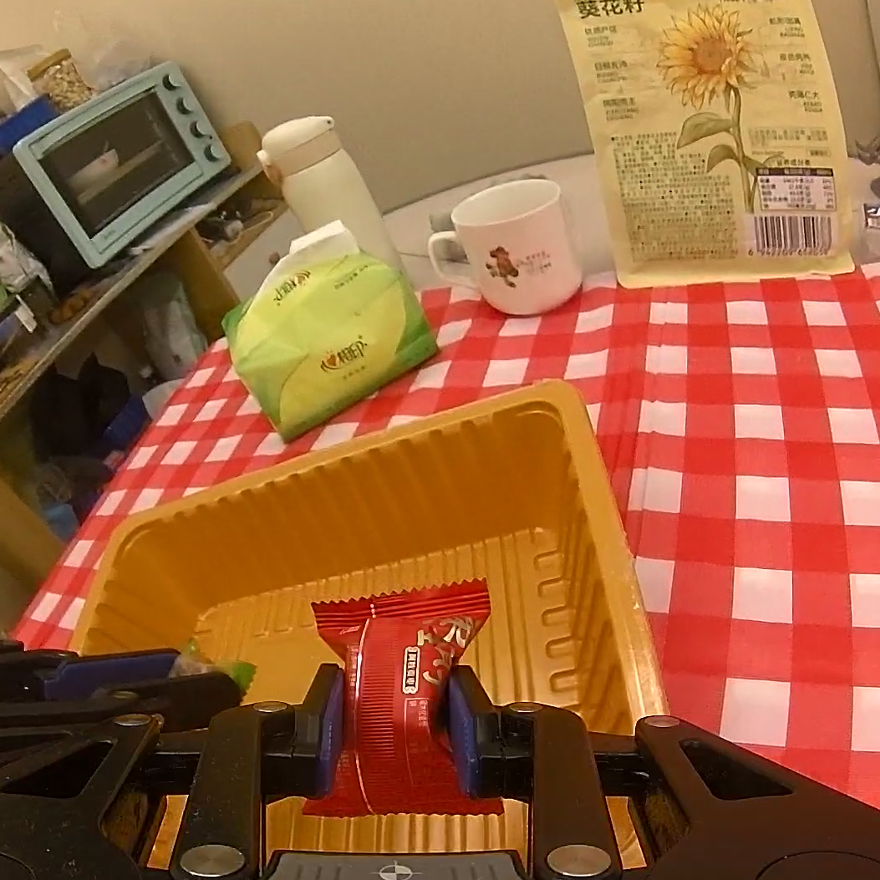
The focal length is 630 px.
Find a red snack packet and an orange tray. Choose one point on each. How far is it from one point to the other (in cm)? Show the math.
Red snack packet: at (398, 644), depth ~ 13.3 cm
Orange tray: at (495, 490), depth ~ 30.0 cm
Difference across the image ~ 6.5 cm
Depth difference = 30.0 - 13.3 = 16.7 cm
Straight-line distance = sqrt(difference across the image**2 + depth difference**2) = sqrt(6.5**2 + 16.7**2) = 17.9 cm
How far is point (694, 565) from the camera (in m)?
0.260
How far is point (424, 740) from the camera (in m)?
0.120
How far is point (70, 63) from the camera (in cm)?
82.0
